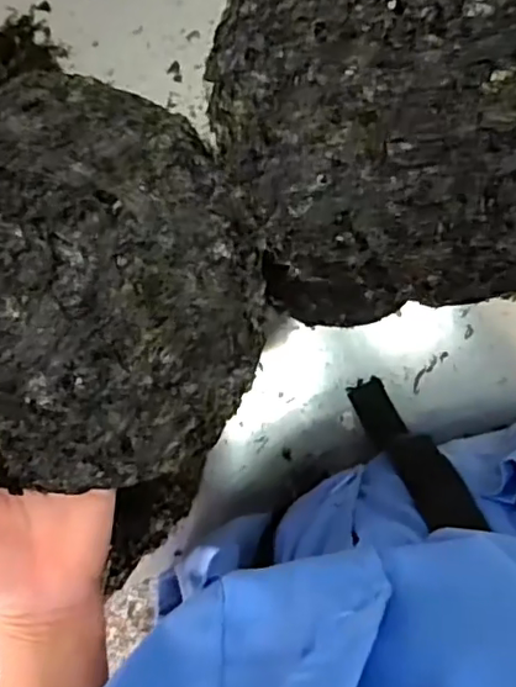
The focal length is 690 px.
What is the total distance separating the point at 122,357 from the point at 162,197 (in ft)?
0.26

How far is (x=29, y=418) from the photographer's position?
337mm

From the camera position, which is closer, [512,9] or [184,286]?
[512,9]

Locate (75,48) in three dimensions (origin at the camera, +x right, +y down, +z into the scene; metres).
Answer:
(-0.152, -0.250, 0.595)

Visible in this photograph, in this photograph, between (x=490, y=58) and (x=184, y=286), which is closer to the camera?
(x=490, y=58)

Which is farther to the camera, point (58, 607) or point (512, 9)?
point (58, 607)

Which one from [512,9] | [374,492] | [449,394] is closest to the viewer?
[512,9]

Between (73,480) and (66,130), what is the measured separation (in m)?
0.17

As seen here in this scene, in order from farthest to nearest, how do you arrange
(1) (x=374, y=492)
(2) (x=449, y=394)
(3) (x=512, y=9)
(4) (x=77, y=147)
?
(2) (x=449, y=394) → (1) (x=374, y=492) → (4) (x=77, y=147) → (3) (x=512, y=9)

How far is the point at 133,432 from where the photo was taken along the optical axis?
33.8 centimetres

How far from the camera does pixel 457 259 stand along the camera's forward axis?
1.046ft

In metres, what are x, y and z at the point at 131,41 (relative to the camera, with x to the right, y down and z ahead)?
(-0.105, -0.257, 0.594)

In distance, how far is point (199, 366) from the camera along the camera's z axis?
13.37 inches

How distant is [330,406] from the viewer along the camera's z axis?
59.5 cm

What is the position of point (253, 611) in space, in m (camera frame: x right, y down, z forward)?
(-0.001, 0.112, 0.284)

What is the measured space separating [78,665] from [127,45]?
48.4 centimetres

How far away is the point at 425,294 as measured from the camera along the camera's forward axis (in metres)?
0.33

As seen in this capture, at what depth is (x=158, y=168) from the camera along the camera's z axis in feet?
1.12

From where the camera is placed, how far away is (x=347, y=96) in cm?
30.9

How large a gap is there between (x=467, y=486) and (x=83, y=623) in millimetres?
224

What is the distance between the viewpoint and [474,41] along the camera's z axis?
0.29 meters

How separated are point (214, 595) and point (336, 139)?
0.21m

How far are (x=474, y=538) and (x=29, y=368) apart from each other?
0.22 metres
